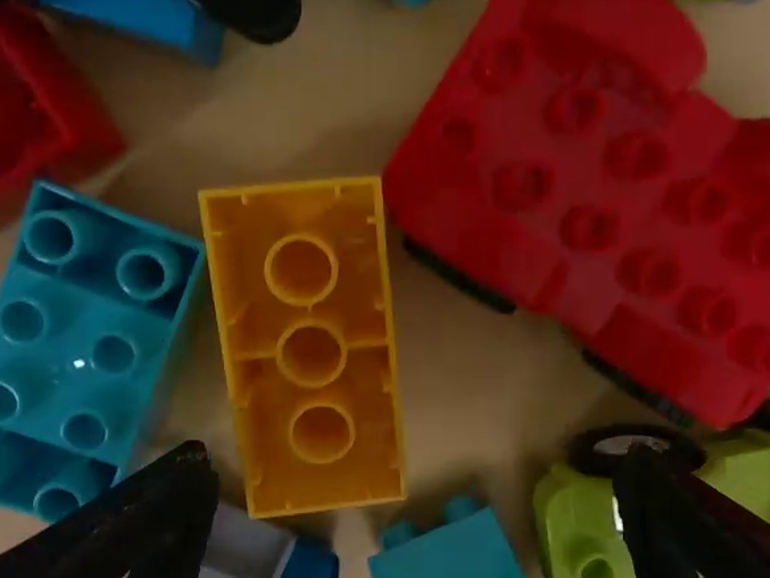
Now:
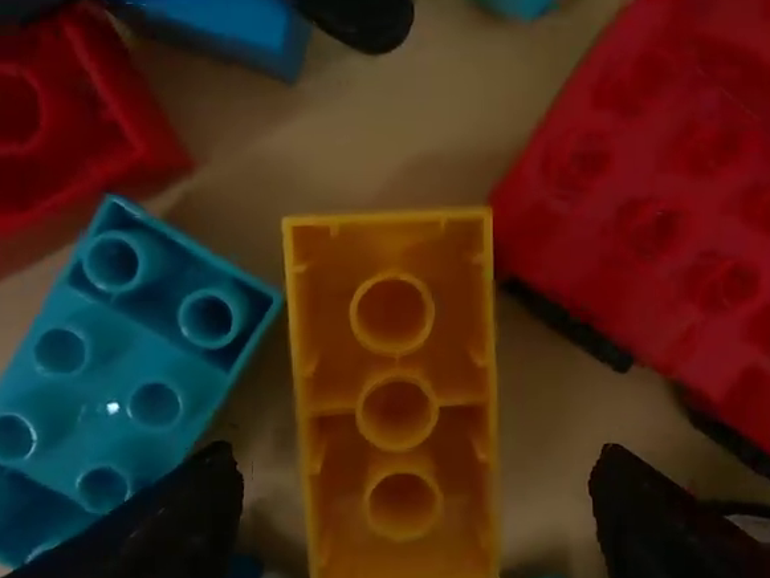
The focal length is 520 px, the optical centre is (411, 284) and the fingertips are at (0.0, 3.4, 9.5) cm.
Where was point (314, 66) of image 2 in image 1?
[228, 53]
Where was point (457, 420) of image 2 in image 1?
[371, 363]
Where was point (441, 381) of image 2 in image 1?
[350, 328]
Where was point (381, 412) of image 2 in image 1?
[299, 355]
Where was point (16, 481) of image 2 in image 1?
[10, 440]
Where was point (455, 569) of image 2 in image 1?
[372, 485]
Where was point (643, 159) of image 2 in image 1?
[514, 129]
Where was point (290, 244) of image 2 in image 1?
[207, 213]
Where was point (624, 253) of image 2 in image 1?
[501, 211]
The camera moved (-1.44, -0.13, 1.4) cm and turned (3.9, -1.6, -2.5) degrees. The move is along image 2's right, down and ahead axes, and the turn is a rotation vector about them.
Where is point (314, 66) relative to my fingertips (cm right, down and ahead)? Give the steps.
Match in image 1: (228, 53)
Lens distortion: small
Corrected for the turn = (228, 53) rotated by (-3.9, 1.6, 2.5) degrees = (258, 89)
Shift in x = 258 − 314 = -56 px
Pixels from centre = 258 − 411 = -153 px
Depth = (focal length × move right − pixels from centre × move ahead) / shift = (520 × (-1.44) − (-153) × 1.4) / (-56) = (-748.8 − (-214.2)) / (-56) = -534.6 / (-56) = 9.5 cm
Right of the camera = (x − centre x) × depth / focal length = (314 − 411) × 9.5 / 520 = -1.8 cm
Down from the camera = (y − centre y) × depth / focal length = (66 − 284) × 9.5 / 520 = -4.0 cm
From the fingertips = (right, down, depth) − fingertips = (-1.8, -4.0, 9.5) − (0.0, 3.4, 9.5) = (-1.8, -7.4, 0.0) cm
Would the fingertips close on that exact spot? no
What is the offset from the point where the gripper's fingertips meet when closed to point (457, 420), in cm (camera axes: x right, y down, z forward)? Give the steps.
Match in image 1: (371, 363)
Lens distortion: small
Corrected for the turn = (371, 363) rotated by (-3.9, 1.6, 2.5) degrees = (381, 398)
Shift in x = 381 − 457 = -76 px
Pixels from centre = 381 − 411 = -30 px
Depth = (focal length × move right − pixels from centre × move ahead) / shift = (520 × (-1.44) − (-30) × 1.4) / (-76) = (-748.8 − (-42)) / (-76) = -706.8 / (-76) = 9.3 cm
Right of the camera = (x − centre x) × depth / focal length = (457 − 411) × 9.3 / 520 = 0.8 cm
Down from the camera = (y − centre y) × depth / focal length = (420 − 284) × 9.3 / 520 = 2.4 cm
From the fingertips = (right, down, depth) − fingertips = (0.8, 2.4, 9.3) − (0.0, 3.4, 9.5) = (0.8, -1.0, -0.2) cm
Would the fingertips close on that exact spot? yes
